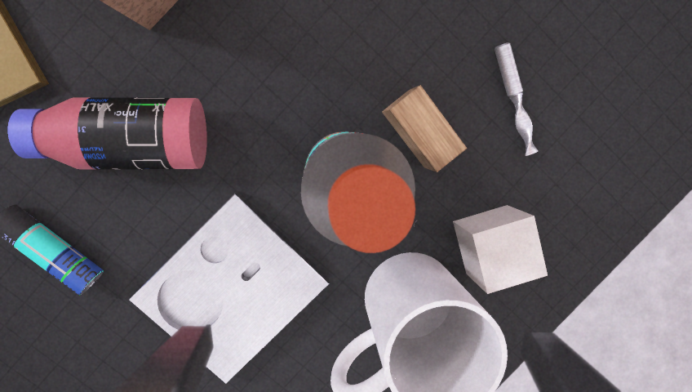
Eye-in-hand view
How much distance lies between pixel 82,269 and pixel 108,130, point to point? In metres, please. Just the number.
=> 0.100
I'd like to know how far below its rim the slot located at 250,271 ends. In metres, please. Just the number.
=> 0.008
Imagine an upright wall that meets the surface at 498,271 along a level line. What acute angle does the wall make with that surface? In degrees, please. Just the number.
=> 90
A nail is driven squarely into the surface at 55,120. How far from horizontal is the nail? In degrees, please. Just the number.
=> 59
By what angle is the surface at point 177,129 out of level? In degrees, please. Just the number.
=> 7
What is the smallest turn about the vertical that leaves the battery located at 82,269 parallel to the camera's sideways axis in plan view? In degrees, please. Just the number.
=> 41
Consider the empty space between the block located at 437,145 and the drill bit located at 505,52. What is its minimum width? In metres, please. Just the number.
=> 0.047
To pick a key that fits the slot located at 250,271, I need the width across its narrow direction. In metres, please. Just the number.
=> 0.007
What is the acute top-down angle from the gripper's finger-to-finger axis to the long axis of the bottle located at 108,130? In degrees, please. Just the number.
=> 1
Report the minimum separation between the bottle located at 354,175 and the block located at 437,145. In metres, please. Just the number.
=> 0.019
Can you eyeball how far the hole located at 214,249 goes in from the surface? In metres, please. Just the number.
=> 0.003
